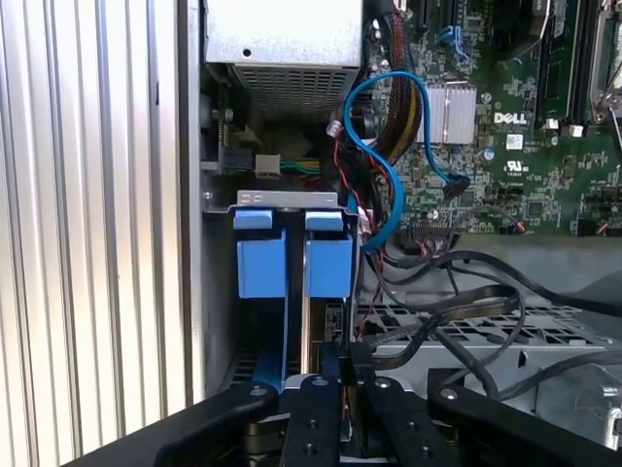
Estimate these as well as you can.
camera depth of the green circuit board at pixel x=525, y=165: 30.5 cm
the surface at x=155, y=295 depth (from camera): 33.3 cm
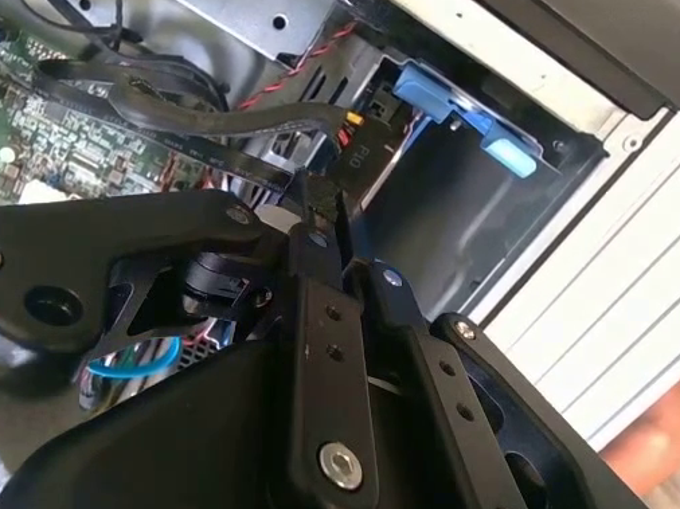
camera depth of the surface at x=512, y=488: 7.6 cm
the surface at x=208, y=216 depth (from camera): 10.4 cm
